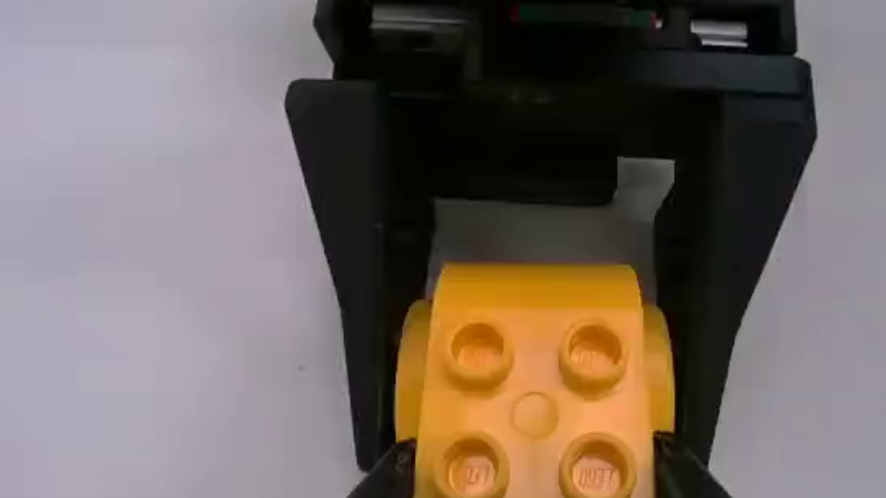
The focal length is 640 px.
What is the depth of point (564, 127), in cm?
14.9
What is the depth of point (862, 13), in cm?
26.2
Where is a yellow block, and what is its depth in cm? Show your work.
Location: (536, 397)
Edges: (417, 445), (650, 445)
Apparent span = 650 - 417 = 233 px
Physical span: about 3.2 cm
Distance = focal length * physical span / apparent span = 640 * 3.2 / 233 = 8.8 cm
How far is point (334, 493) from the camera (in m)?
0.140
